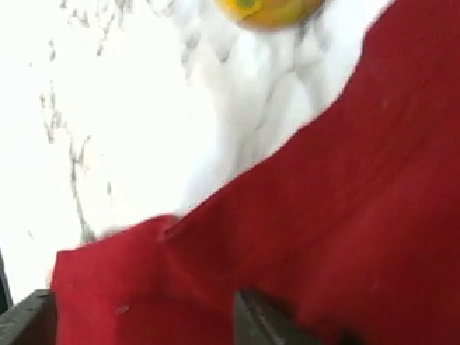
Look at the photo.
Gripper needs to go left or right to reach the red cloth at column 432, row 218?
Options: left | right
right
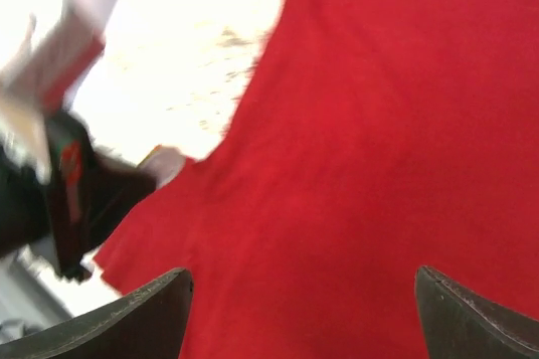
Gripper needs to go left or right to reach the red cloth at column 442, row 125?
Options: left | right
right
